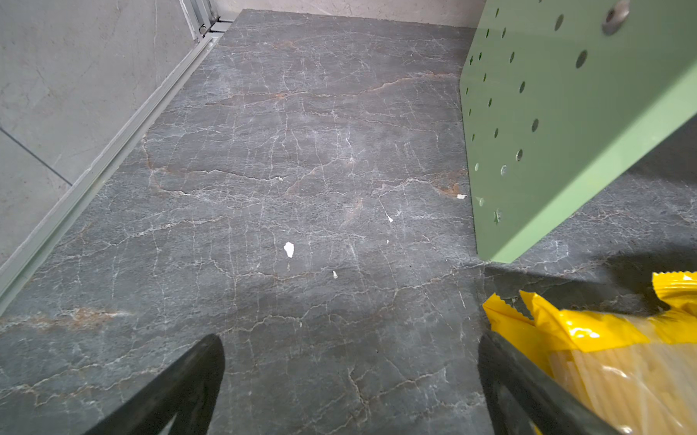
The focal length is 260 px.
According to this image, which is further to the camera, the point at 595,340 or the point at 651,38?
the point at 595,340

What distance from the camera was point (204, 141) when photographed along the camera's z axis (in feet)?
0.72

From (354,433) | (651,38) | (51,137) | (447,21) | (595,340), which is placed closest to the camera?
(651,38)

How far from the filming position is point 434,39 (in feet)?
1.04

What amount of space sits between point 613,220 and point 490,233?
4.11 inches

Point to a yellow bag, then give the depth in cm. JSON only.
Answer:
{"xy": [623, 366], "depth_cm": 8.8}

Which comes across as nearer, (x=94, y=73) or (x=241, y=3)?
(x=94, y=73)

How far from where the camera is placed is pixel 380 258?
16.5cm

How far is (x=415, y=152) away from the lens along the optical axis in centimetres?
21.3

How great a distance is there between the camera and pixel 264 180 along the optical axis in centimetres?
19.8

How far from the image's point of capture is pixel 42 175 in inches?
8.74

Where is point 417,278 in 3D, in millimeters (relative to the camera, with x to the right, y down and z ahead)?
(42, 34, 159)

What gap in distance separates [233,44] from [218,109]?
0.395 ft

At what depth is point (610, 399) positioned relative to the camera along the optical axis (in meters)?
0.09

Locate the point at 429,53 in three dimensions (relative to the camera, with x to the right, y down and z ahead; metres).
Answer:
(0.095, -0.182, 0.299)

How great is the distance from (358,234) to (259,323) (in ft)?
0.25

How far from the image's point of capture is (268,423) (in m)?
0.12

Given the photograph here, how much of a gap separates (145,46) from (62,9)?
0.08 meters
